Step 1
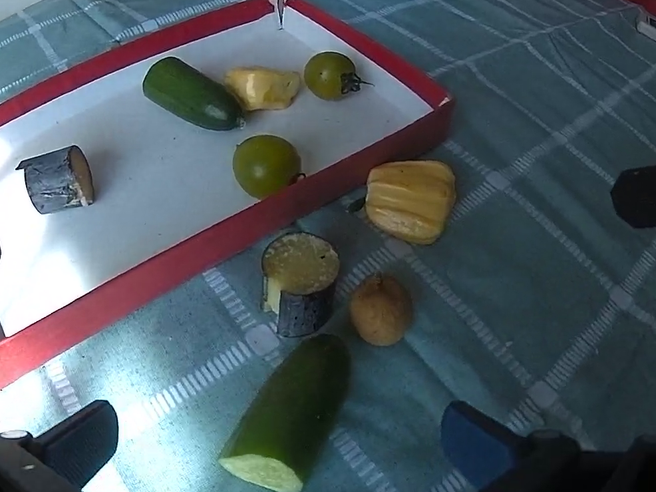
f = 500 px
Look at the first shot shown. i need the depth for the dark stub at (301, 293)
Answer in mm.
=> 203
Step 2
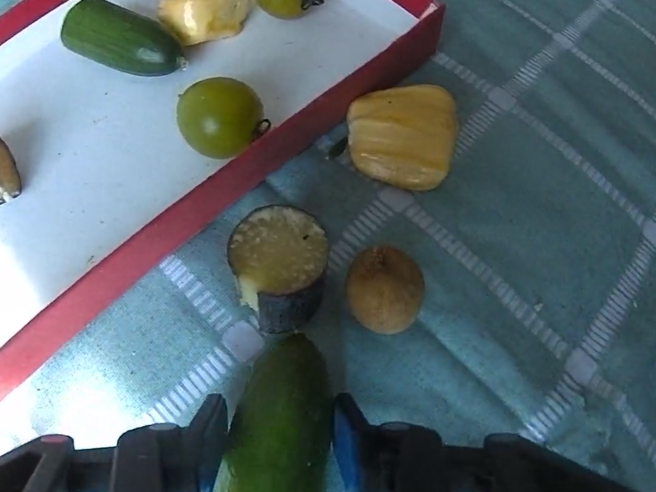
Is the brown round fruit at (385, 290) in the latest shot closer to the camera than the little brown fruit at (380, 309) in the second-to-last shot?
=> Yep.
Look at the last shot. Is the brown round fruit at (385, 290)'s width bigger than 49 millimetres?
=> Nope.
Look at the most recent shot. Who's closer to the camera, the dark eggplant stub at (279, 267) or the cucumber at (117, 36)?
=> dark eggplant stub
